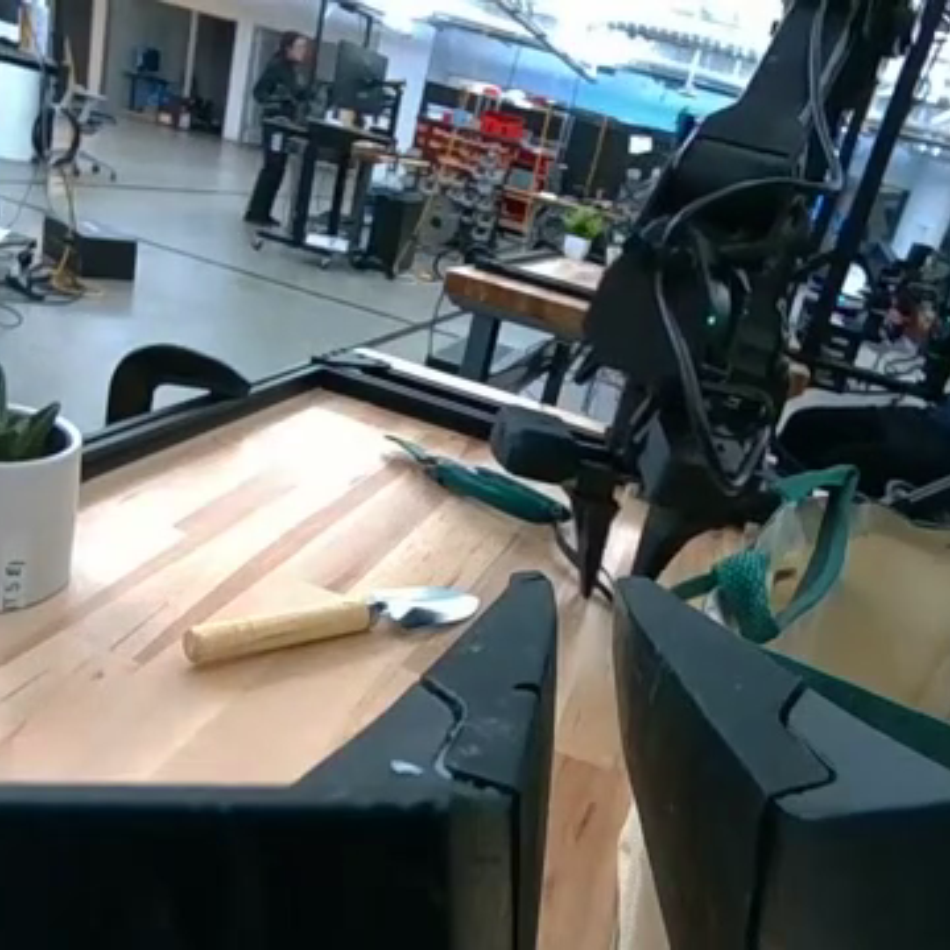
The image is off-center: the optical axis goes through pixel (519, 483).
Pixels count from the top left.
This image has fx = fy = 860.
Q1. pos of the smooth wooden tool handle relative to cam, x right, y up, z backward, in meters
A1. (-0.134, -0.072, -0.394)

